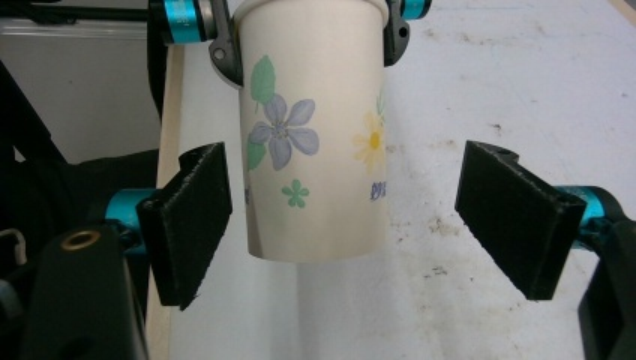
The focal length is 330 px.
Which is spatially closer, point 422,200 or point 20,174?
point 422,200

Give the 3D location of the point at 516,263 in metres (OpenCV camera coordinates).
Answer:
(0.048, 0.020, 0.077)

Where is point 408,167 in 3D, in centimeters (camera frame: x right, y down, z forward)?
(6.9, -0.9, 24.6)

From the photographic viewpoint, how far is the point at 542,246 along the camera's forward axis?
0.229 feet

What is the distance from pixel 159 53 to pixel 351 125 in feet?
0.878

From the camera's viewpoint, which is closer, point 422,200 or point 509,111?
point 422,200

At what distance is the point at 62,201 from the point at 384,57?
0.325 metres

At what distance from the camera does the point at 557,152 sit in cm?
26.9

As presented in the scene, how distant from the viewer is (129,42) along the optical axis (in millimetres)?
1138

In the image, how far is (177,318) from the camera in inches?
7.05

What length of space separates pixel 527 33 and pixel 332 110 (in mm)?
367

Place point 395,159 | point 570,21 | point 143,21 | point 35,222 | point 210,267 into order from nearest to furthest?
point 210,267 < point 395,159 < point 35,222 < point 570,21 < point 143,21

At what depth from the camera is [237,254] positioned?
201 mm

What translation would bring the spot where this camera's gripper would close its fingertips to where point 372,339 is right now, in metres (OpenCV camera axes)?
(0.022, 0.084, 0.070)

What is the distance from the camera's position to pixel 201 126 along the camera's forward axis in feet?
0.815

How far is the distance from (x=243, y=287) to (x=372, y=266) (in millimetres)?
79

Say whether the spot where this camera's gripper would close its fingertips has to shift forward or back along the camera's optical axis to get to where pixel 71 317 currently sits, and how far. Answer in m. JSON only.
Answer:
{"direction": "back", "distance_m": 0.063}

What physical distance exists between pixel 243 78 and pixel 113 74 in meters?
1.191

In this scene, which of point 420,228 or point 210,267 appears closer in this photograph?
point 210,267

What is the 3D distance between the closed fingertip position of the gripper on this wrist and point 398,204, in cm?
12.6

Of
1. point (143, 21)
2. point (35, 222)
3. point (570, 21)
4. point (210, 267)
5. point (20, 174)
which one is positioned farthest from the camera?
point (143, 21)

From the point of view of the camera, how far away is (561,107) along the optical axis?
0.977 ft

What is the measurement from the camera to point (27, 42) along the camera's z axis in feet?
3.572

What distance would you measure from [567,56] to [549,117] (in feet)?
0.345

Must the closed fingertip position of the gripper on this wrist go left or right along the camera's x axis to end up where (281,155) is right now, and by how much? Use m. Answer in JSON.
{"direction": "left", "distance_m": 0.020}

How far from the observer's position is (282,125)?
100 millimetres

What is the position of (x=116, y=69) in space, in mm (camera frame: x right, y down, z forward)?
(-666, -363, 1070)
